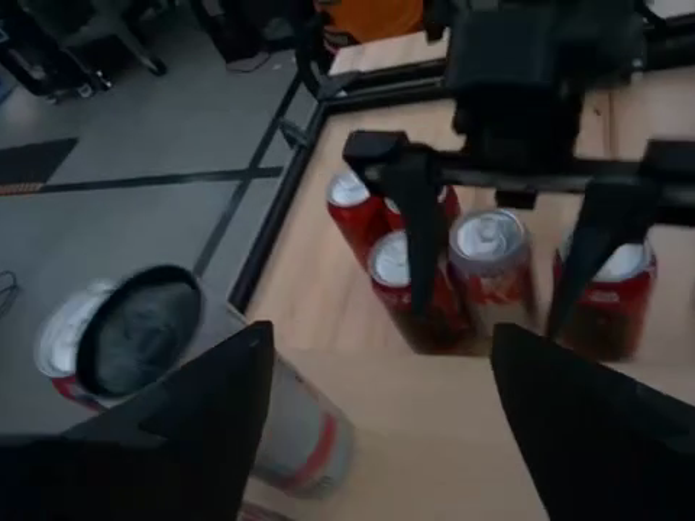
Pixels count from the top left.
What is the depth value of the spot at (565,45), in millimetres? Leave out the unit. 188
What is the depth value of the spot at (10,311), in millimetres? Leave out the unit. 2356
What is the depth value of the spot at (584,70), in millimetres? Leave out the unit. 200
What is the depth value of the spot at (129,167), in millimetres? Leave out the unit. 2771
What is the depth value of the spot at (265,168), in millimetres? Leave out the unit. 2273
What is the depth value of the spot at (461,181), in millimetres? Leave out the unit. 262
